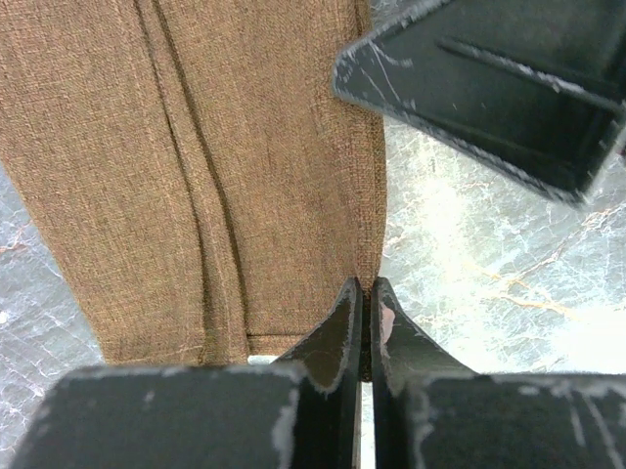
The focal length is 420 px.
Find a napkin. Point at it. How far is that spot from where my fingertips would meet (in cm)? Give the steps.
Where the fingertips would meet: pixel (368, 288), depth ≈ 14.9 cm
Napkin: pixel (197, 176), depth ≈ 17.6 cm
Ahead = object depth - fingertip depth = 17.6 - 14.9 = 2.7 cm
Right of the fingertips ≈ -7.2 cm
Down from the fingertips ≈ -4.3 cm
Total distance = sqrt(ahead^2 + right^2 + down^2) = sqrt(2.7^2 + (-7.2)^2 + (-4.3)^2) = 8.8 cm
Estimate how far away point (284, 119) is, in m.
0.174
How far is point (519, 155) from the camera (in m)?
0.109
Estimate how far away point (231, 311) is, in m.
0.199
